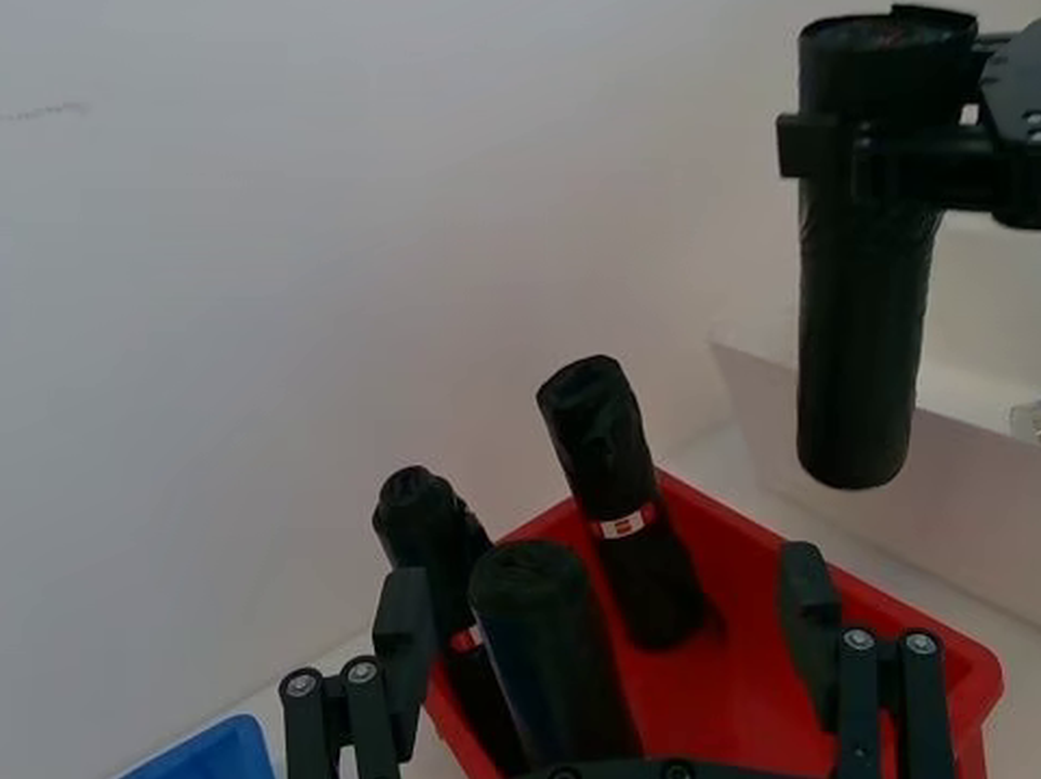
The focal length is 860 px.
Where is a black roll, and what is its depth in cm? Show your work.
Pixel: (548, 665)
Edge pixels: (497, 674), (607, 636)
Span in pixels = sqrt((607 - 497)**2 + (674 - 636)**2) = 116 px
Physical span ~ 3.9 cm
Distance from the camera = focal length * physical span / span in pixels = 860 * 3.9 / 116 = 28.9 cm
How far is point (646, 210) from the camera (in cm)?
58.9
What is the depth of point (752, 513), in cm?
54.7
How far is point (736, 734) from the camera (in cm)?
39.6
